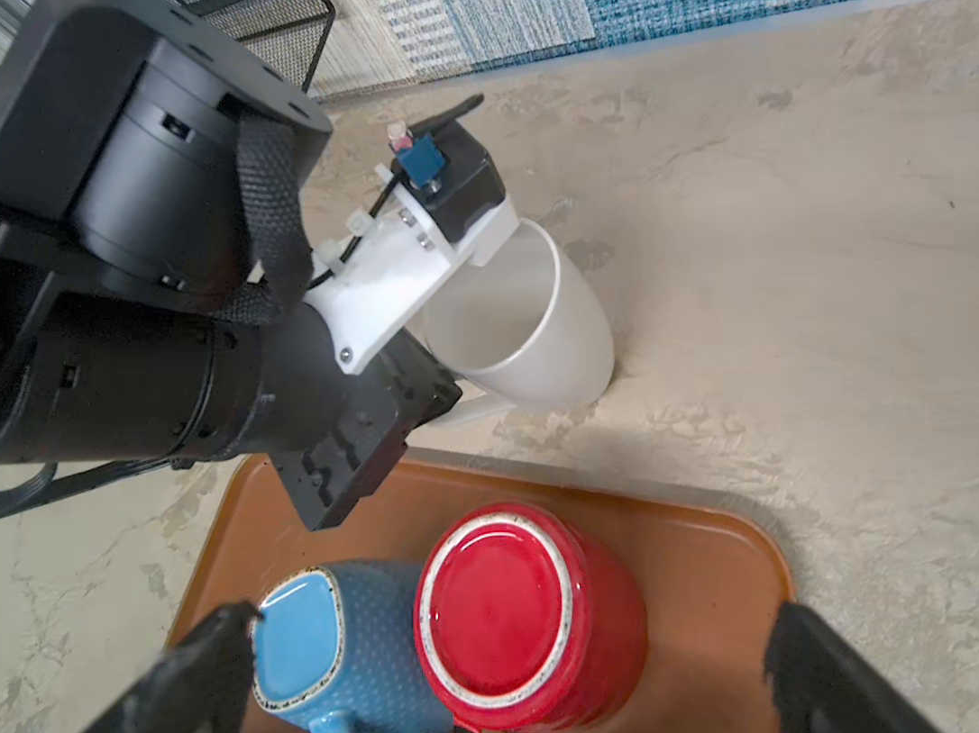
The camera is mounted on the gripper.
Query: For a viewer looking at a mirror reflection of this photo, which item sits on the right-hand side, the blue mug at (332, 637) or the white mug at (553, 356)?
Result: the blue mug
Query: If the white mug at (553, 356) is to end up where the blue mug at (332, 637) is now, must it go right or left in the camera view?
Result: left
